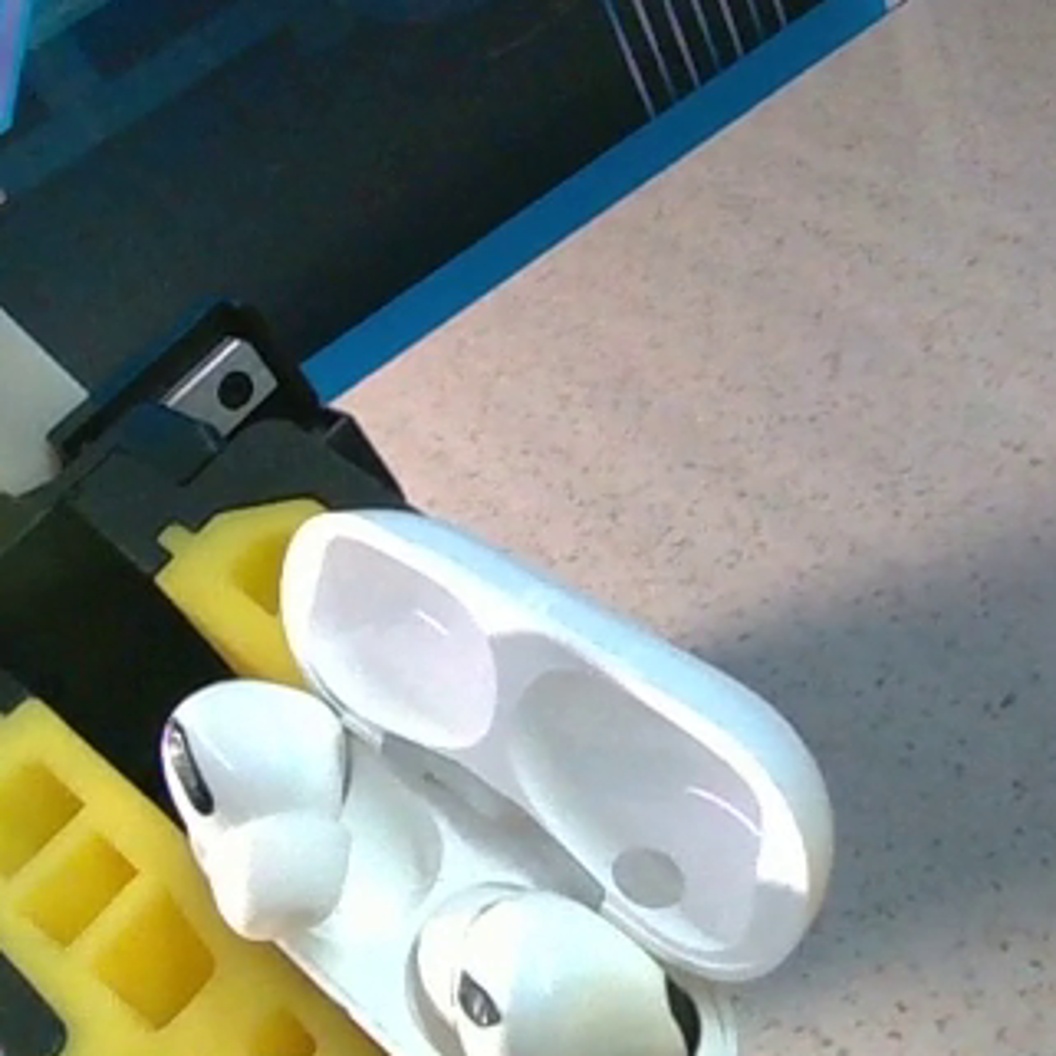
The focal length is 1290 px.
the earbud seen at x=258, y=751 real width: 1.4 centimeters.
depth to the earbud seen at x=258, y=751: 11.5 centimeters.
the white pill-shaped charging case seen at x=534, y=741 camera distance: 10.9 centimeters.
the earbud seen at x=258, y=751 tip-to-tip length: 2.2 centimeters.
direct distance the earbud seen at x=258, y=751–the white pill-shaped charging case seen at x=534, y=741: 2.5 centimeters.
